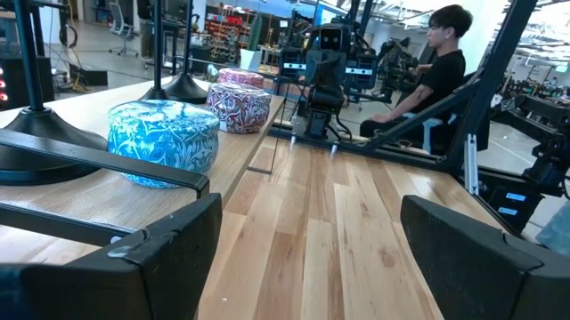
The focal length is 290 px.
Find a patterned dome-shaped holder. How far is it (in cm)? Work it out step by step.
Pixel: (163, 132)
Edges: (108, 119), (217, 143)
Span in pixels = √((217 - 108)² + (143 - 119)²) = 112 px
Physical span ≈ 6.4 cm
Distance = focal length · physical span / span in pixels = 290 · 6.4 / 112 = 16.6 cm
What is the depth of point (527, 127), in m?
0.795
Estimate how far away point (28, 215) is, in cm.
13.8
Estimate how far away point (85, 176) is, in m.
0.172
